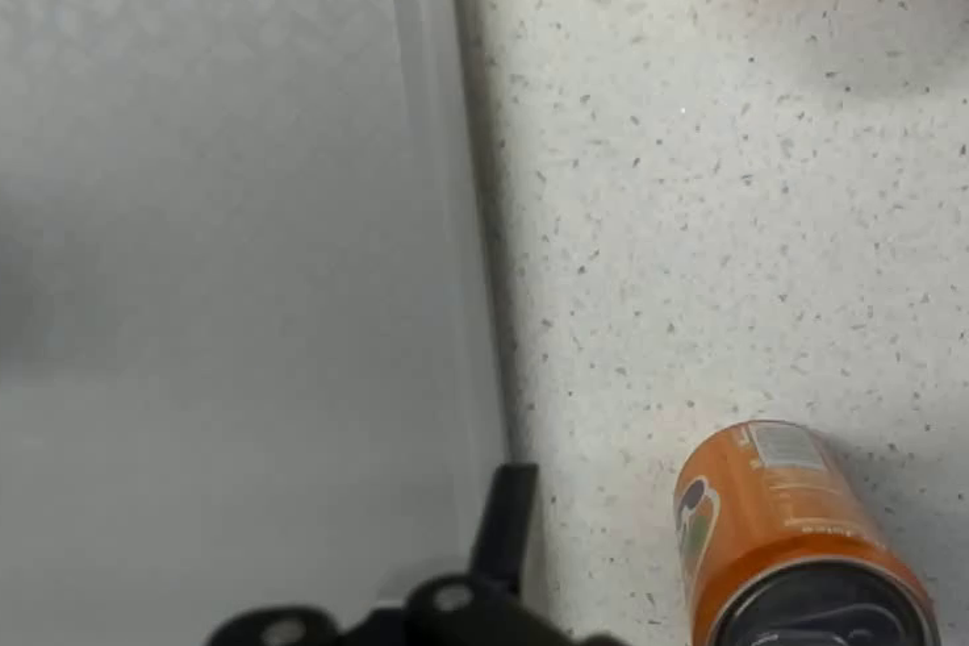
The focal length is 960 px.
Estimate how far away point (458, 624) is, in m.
0.111
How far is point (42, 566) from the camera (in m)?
0.321
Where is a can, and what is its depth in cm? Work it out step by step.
Location: (769, 504)
Edges: (684, 581), (896, 553)
Span in the image = √((896 - 684)² + (581 - 553)²) = 214 px
Actual span ≈ 5.0 cm
Depth = focal length × actual span / span in the image = 960 × 5.0 / 214 = 22.4 cm
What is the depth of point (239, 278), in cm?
29.5
